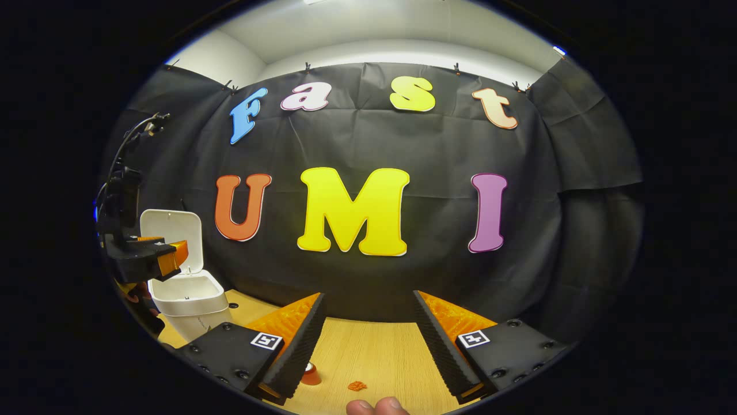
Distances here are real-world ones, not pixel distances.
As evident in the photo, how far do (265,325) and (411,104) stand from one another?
0.821 m

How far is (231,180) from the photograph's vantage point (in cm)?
56.0

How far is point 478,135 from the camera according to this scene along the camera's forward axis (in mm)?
576

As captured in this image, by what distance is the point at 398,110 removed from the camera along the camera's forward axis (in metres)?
0.605

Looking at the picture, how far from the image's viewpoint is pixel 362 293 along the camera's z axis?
22.02 inches

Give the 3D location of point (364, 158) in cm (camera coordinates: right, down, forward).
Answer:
(-1.7, -19.8, 56.3)

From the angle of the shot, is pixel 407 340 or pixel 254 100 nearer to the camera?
pixel 407 340

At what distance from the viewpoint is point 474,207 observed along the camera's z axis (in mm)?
529

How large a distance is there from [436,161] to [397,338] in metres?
0.706

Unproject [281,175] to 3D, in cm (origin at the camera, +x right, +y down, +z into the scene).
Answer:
(-29.9, -14.7, 56.7)

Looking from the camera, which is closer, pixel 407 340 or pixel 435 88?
pixel 407 340

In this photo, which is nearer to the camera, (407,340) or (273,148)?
(407,340)

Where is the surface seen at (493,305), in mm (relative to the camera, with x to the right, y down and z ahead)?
(513, 434, 543)

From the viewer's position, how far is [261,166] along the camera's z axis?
0.573 metres

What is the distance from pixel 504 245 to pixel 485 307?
1.005 feet

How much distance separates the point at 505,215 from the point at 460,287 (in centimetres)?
33.3

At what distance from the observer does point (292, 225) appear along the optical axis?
54.9 centimetres

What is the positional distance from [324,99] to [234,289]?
1038 mm

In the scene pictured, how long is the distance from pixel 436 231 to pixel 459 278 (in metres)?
0.211

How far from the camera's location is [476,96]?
0.604 m

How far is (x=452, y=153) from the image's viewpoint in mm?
567
